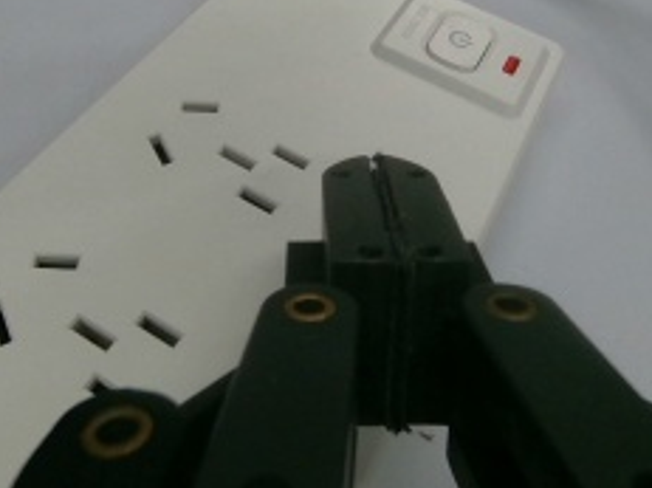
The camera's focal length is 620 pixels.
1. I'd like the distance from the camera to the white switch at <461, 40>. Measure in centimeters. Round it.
It's 15 cm away.
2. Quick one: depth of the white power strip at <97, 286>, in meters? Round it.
Approximately 0.11 m.
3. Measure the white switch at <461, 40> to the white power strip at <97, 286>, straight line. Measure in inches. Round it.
Roughly 4 in in a straight line.
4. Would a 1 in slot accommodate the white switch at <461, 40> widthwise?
Yes
